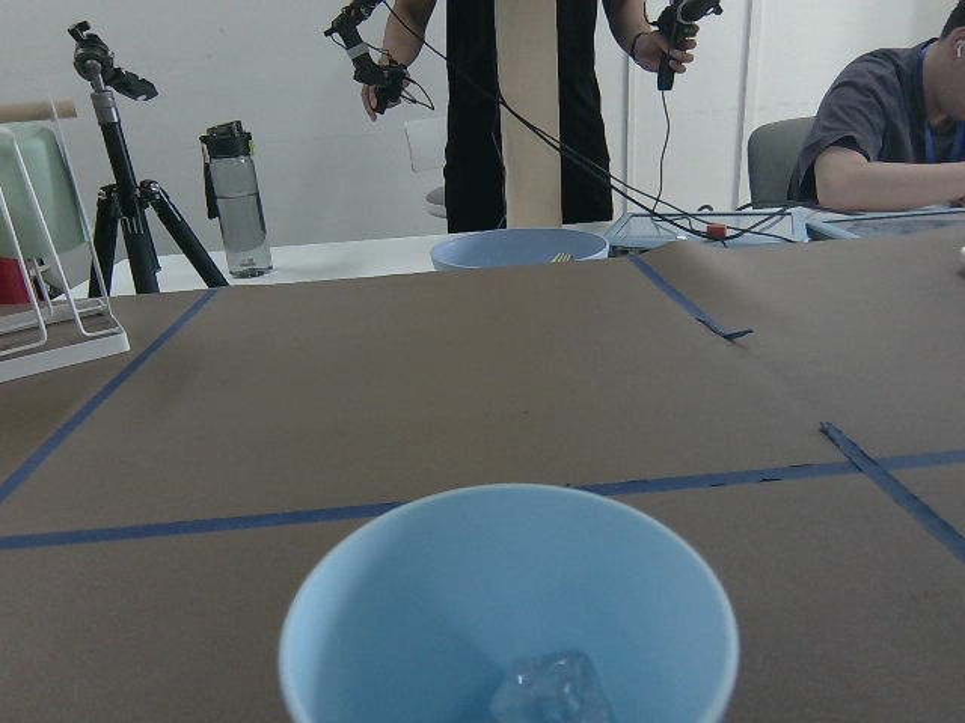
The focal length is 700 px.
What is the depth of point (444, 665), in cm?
16.5
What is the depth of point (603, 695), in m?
0.159
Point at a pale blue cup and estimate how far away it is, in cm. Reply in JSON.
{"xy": [471, 580], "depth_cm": 16.5}
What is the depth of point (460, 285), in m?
0.625
